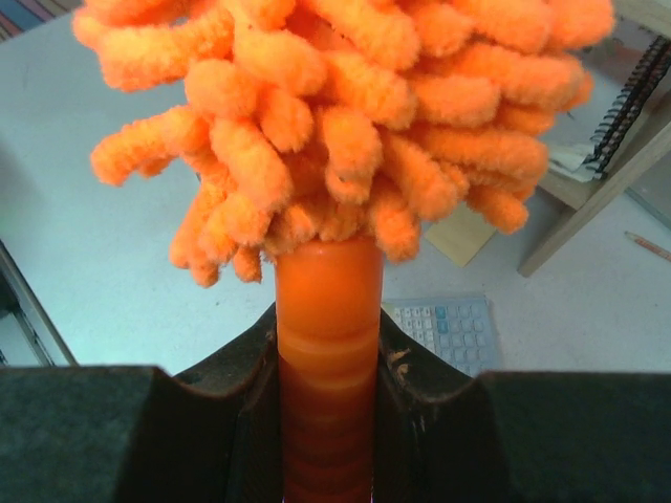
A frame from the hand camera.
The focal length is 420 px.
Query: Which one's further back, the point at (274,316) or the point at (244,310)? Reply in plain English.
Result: Probably the point at (244,310).
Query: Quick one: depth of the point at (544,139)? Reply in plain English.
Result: Estimated at 293 millimeters.
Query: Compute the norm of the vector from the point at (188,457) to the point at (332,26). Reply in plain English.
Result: Straight line: 65 millimeters.
